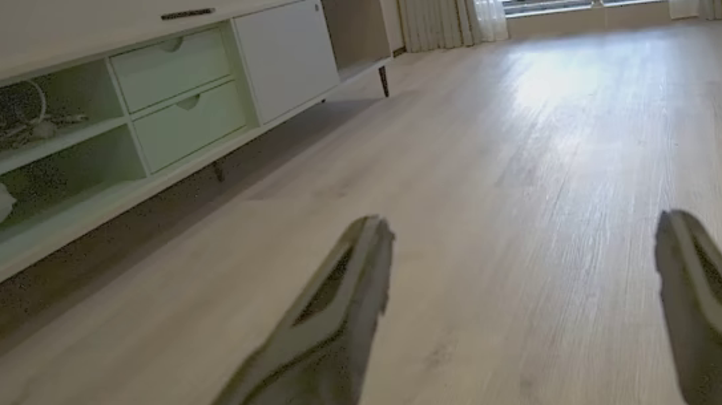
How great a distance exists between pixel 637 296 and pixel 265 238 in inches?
36.80

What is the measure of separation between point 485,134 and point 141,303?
1.075 metres

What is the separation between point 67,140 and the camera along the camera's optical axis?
149.0cm

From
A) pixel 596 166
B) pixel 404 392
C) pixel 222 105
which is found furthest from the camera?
pixel 222 105

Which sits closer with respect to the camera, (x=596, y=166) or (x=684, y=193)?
(x=684, y=193)

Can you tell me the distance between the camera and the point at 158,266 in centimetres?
169.3

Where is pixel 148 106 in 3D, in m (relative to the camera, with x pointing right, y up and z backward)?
(-0.481, 0.227, -1.666)

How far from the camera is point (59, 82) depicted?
161.8 cm

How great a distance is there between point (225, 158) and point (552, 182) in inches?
49.08

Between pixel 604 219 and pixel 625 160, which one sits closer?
pixel 604 219

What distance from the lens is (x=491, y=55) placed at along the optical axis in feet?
10.701

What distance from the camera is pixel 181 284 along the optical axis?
1560 mm

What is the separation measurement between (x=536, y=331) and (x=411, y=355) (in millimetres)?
202

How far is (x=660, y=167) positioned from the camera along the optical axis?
1510 millimetres

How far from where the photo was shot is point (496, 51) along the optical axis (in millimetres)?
3390

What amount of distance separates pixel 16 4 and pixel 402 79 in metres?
1.713

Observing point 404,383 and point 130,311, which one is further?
point 130,311

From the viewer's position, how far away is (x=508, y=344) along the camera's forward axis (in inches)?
40.94

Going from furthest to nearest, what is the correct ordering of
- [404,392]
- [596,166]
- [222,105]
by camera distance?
1. [222,105]
2. [596,166]
3. [404,392]

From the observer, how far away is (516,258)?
128.6cm

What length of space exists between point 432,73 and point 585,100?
1.088m

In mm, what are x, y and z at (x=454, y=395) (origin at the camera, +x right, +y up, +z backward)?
(135, -275, -971)

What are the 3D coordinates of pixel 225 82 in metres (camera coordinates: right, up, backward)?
(-0.360, 0.329, -1.904)
